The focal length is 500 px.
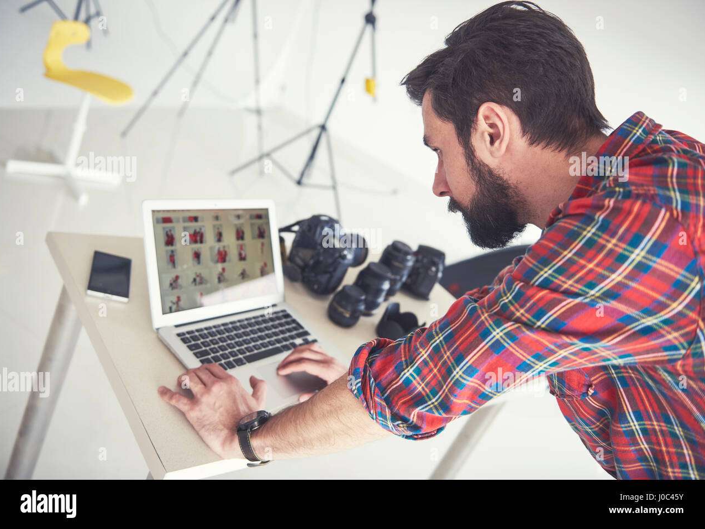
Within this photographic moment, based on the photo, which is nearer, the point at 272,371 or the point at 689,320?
the point at 689,320

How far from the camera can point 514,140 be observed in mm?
870

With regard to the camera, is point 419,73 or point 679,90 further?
point 679,90

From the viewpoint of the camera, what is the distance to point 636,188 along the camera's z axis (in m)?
0.62

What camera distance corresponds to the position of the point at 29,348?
1.72 meters

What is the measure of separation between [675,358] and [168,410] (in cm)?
76

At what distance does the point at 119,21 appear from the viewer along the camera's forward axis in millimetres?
4545

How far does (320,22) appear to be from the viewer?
4898mm

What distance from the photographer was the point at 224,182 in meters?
3.37

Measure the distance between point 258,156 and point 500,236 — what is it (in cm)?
315

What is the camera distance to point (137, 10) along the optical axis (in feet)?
14.9

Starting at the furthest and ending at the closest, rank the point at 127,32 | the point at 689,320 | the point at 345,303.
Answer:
the point at 127,32, the point at 345,303, the point at 689,320

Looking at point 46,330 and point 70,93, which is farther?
point 70,93

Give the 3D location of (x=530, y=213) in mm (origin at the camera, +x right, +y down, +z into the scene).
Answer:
(334, -96, 949)

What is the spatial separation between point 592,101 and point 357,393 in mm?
675

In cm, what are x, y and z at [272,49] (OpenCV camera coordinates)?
(-81, -219, 514)

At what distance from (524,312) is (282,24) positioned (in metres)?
5.11

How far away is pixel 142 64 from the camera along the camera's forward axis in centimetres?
452

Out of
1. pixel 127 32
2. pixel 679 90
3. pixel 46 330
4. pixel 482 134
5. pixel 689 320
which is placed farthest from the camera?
pixel 127 32

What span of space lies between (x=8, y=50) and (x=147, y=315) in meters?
3.73

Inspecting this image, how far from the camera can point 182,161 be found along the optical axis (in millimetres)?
3395

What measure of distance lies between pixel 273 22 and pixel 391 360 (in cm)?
500

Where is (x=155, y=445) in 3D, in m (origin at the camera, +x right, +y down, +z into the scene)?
(-0.31, 0.28, 0.78)
